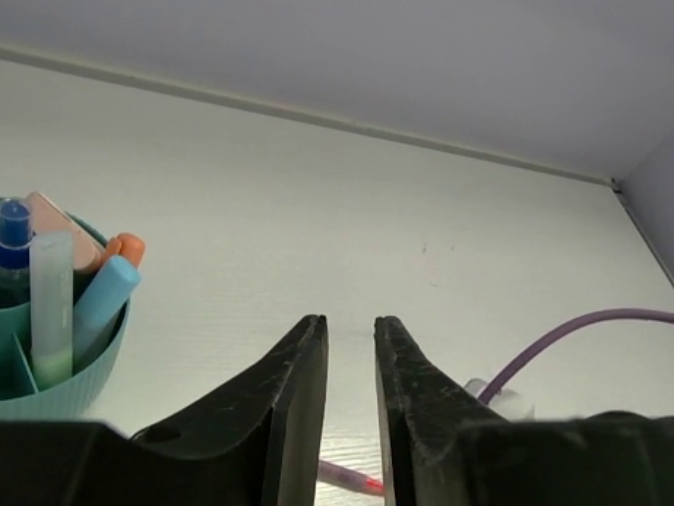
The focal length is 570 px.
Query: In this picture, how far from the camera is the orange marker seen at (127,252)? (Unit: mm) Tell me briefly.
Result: 359 millimetres or so.
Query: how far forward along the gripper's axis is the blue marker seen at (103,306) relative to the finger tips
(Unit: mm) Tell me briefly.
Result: It's 112 millimetres.
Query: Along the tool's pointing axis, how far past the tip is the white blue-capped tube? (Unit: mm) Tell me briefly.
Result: 99 millimetres more.
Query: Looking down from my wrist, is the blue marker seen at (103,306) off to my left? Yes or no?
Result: Yes
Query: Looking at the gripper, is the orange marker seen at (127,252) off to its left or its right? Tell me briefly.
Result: Looks like left.
